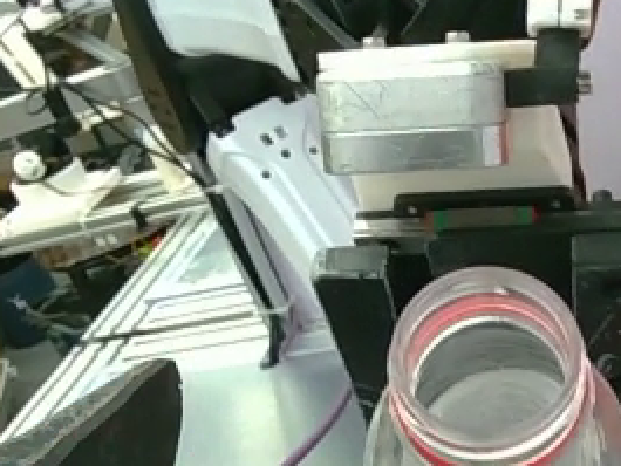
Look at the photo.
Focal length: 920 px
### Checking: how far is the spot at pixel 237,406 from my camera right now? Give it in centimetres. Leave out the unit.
88

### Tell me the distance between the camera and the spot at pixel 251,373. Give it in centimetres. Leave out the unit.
92

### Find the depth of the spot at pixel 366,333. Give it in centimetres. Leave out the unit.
26

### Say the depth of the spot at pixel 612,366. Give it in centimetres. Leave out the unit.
24

